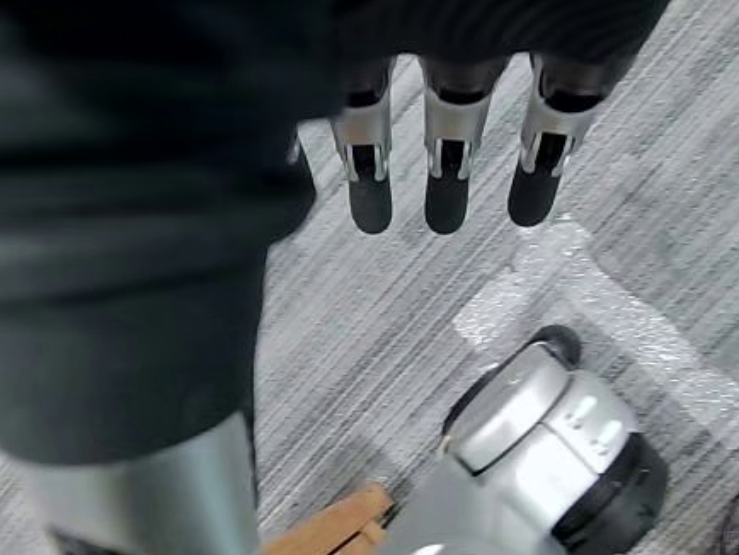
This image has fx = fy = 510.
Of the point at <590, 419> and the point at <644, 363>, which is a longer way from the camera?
the point at <644, 363>

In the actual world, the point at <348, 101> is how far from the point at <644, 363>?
0.546 m

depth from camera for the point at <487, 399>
0.285 m

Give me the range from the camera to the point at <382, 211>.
0.184 m

